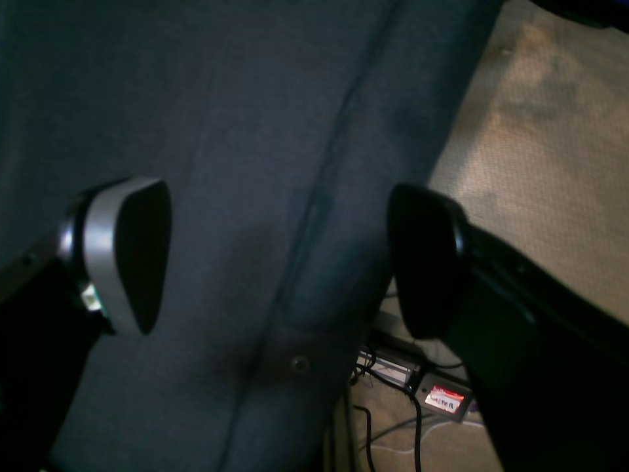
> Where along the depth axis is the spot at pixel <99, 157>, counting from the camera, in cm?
Around 24.2 cm.
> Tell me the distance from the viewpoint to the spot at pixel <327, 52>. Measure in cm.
The depth is 22.9 cm.
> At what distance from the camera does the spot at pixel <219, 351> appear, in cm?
Roughly 24.2 cm.
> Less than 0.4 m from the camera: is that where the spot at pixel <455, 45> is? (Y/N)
Y
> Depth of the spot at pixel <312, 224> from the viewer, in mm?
It's roughly 233 mm from the lens.
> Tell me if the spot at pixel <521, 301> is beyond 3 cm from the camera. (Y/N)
Y
